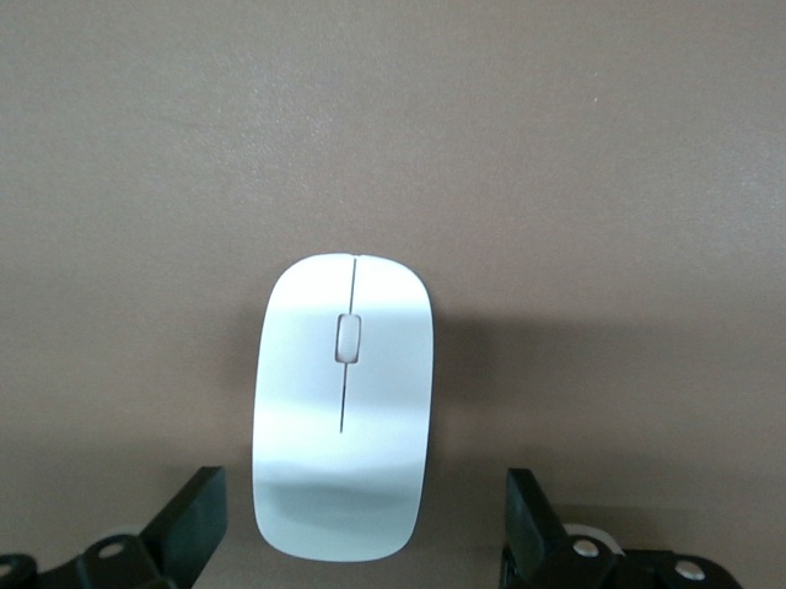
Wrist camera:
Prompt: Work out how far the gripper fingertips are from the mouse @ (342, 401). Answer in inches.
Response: 1.3 in

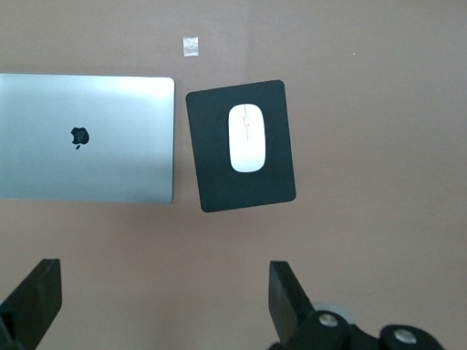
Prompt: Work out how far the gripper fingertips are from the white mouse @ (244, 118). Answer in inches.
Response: 17.4 in

